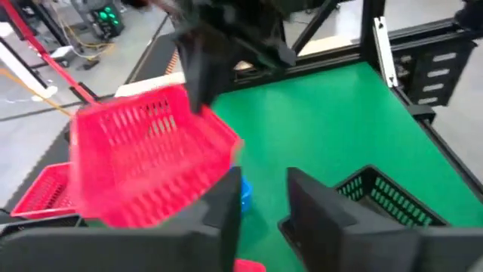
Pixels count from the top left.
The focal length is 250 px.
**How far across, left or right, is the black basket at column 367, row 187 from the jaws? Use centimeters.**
16.5 cm to the right.

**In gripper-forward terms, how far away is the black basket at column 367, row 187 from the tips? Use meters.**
Around 0.203 m.

